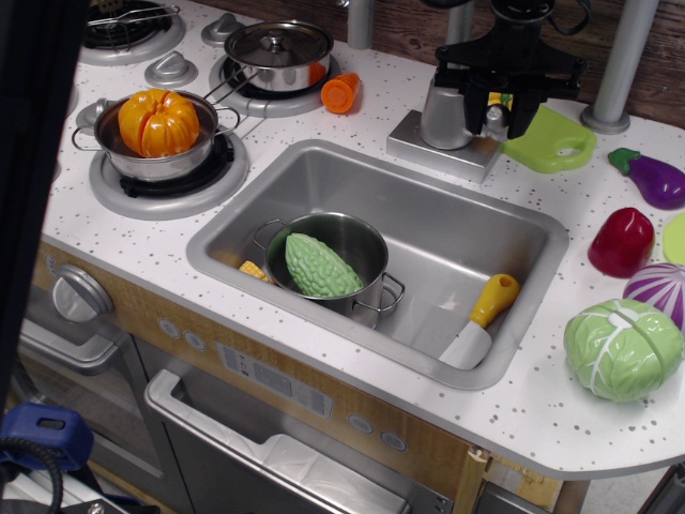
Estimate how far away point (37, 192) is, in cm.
16.4
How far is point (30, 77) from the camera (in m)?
0.148
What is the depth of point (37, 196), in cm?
16.4
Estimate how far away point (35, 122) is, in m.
0.154
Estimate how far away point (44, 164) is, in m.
0.161
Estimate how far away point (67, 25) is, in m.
0.150
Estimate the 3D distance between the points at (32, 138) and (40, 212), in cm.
2.1
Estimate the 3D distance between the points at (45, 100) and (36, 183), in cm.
2.1
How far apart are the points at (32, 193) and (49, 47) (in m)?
0.036
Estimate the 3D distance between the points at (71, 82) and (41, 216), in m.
0.036
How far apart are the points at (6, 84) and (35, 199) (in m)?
0.031
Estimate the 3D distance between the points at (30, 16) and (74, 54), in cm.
1.4
